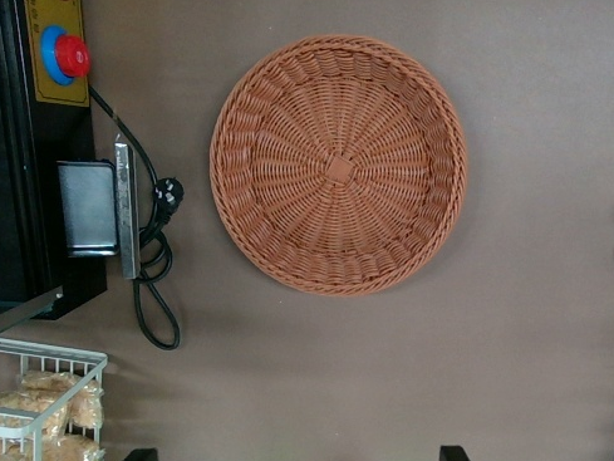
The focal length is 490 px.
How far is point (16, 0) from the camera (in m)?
0.44
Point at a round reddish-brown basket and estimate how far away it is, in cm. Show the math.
Location: (338, 147)
Opposite edges: (339, 35), (339, 294)
Span in the image = 294 − 35 = 259 px
Real span ≈ 28.7 cm
Depth = focal length × real span / span in the image = 490 × 28.7 / 259 = 54.3 cm
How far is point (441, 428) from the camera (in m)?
0.69
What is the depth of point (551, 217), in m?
0.62
